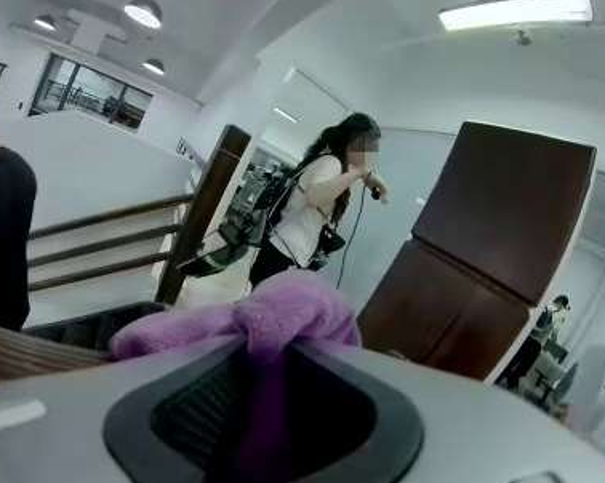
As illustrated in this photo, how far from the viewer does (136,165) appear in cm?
113.5

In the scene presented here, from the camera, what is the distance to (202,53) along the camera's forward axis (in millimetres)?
4305

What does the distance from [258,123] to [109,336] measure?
219.0cm

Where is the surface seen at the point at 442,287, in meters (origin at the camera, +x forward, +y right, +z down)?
(0.233, 0.143, 0.048)

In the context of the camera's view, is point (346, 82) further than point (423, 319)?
Yes

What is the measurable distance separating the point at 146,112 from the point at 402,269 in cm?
723.7

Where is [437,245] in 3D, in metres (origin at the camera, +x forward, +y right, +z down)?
(0.241, 0.143, 0.006)

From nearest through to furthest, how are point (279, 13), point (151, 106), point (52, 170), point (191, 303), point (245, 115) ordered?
point (52, 170) < point (279, 13) < point (191, 303) < point (245, 115) < point (151, 106)

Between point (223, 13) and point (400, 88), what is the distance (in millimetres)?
3085

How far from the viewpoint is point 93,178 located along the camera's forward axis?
1026 mm

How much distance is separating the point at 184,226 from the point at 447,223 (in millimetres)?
1372

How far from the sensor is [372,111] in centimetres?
274.1

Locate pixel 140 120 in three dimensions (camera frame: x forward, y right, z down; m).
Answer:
(5.196, -4.438, -3.300)

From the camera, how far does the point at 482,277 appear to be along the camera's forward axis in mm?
205

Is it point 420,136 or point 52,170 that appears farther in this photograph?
point 420,136

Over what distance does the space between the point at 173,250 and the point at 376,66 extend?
10.088ft

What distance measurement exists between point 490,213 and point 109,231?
1621 millimetres

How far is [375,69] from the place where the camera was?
2525 millimetres

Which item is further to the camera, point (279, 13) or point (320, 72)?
point (320, 72)

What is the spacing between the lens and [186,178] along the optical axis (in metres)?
1.31

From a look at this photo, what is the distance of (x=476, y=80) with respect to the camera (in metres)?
1.83

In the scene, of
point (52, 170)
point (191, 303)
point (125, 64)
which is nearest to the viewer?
point (52, 170)

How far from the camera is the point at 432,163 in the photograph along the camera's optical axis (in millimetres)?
2153
